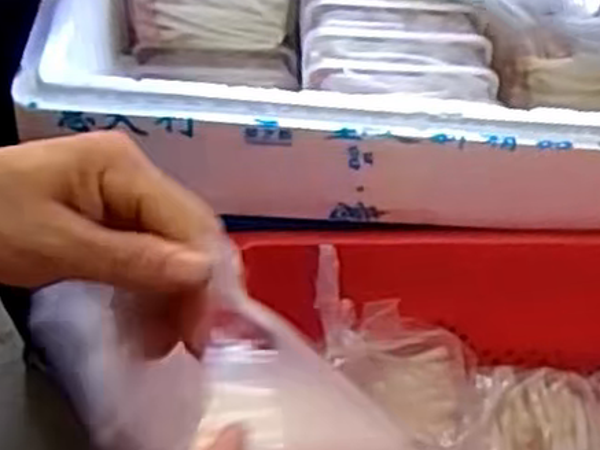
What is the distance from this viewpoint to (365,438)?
55.3 centimetres

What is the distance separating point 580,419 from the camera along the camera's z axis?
2.707 feet

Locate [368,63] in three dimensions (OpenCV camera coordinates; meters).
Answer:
(0.059, -0.139, 0.823)

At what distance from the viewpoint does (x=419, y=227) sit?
0.78 meters

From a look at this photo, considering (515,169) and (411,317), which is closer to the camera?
(515,169)

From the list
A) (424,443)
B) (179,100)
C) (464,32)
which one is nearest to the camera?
(179,100)

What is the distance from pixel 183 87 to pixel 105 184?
35.8 centimetres

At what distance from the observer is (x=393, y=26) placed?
848mm

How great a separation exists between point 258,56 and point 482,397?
0.39 meters

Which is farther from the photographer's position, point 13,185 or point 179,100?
point 179,100

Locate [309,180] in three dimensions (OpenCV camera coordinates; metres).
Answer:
(0.008, -0.034, 0.739)

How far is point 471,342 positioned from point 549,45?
271 mm

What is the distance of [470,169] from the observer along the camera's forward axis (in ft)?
2.37

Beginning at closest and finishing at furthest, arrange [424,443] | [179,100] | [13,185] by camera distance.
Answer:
1. [13,185]
2. [179,100]
3. [424,443]

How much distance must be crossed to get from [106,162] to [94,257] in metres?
0.04

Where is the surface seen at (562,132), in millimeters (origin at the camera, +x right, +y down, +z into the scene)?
(194, -68, 707)

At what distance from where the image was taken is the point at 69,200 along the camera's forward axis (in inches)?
14.12

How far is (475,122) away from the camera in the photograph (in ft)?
2.31

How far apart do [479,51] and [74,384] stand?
47.2 cm

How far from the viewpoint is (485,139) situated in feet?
2.31

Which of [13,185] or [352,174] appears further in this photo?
[352,174]

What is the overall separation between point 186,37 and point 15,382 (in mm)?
826

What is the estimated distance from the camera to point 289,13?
95.9 centimetres
